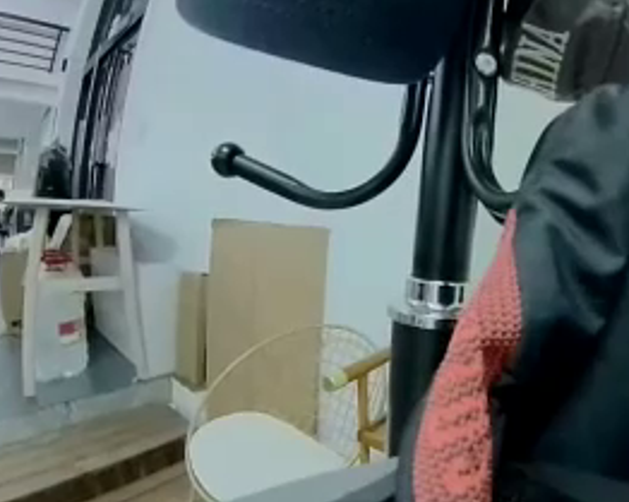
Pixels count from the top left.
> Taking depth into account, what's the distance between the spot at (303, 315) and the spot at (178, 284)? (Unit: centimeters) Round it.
81
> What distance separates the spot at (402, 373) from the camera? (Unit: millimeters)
181
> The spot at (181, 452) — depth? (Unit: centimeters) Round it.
134
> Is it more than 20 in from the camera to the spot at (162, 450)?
Yep
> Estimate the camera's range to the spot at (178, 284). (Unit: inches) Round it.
68
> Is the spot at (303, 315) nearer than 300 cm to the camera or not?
Yep
